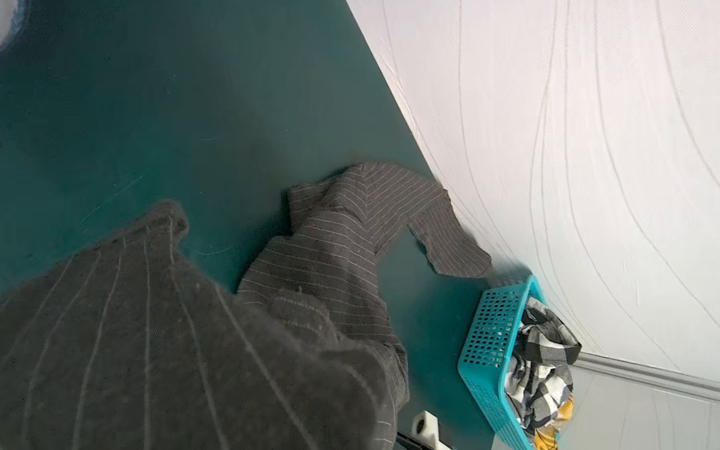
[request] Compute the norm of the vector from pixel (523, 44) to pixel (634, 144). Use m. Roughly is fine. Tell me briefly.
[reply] The real-world distance between pixel (523, 44) and pixel (634, 144) is approximately 0.19 m.
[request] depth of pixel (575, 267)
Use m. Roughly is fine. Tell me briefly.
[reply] Looking through the camera, pixel (575, 267) is about 0.67 m away.
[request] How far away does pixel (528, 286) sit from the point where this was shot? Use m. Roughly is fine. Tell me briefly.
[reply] Pixel (528, 286) sits 0.70 m from the camera.
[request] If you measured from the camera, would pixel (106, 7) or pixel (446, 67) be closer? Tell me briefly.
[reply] Out of pixel (106, 7) and pixel (446, 67), closest to the camera is pixel (106, 7).
